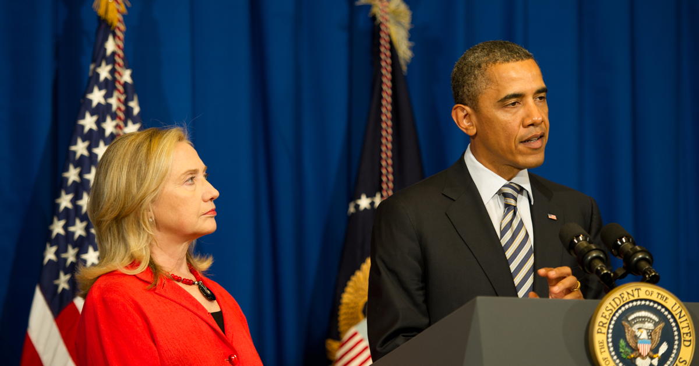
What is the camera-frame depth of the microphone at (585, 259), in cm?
546.2
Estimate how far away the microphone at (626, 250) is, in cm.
546.5
